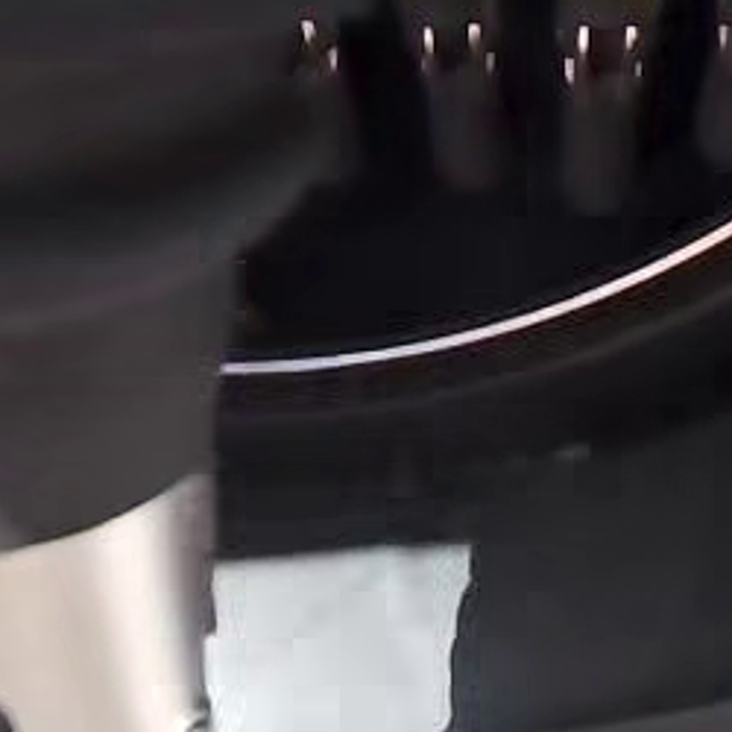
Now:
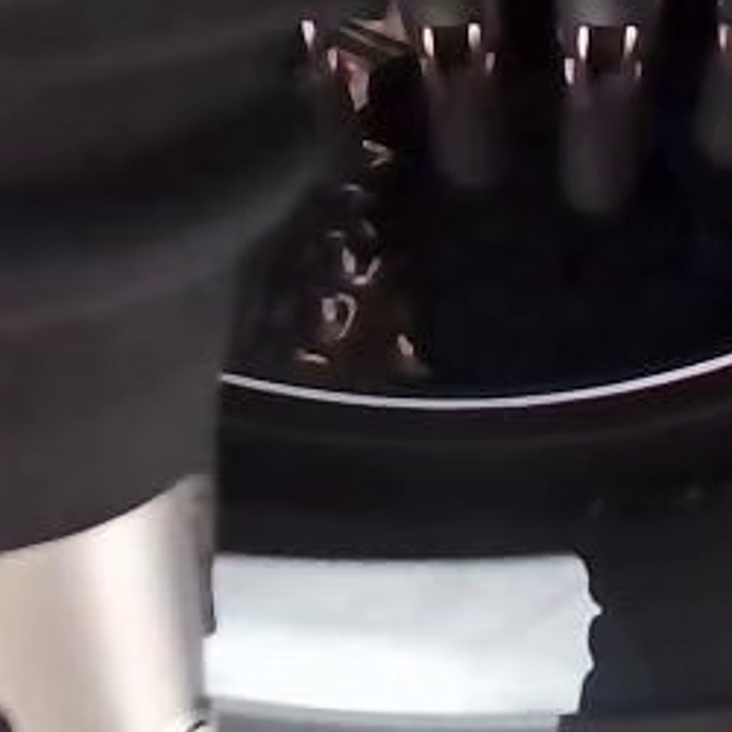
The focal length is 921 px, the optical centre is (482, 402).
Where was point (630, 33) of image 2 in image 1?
on the gripper
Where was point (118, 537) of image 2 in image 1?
on the gripper
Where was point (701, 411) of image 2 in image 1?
[515, 376]
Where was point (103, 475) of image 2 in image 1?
on the gripper
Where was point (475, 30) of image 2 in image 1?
on the gripper
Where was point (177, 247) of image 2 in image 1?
on the gripper
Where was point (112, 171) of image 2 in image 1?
on the gripper
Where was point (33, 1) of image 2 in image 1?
on the gripper
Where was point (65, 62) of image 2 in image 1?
on the gripper
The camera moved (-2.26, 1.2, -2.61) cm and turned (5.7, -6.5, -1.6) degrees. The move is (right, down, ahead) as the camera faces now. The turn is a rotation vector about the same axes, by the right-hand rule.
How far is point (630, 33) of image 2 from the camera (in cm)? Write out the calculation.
In image 1: it moves with the camera, so can't triangulate
Estimated depth: about 12.9 cm
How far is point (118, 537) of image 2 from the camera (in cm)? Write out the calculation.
In image 1: it moves with the camera, so can't triangulate
Estimated depth: about 6.8 cm
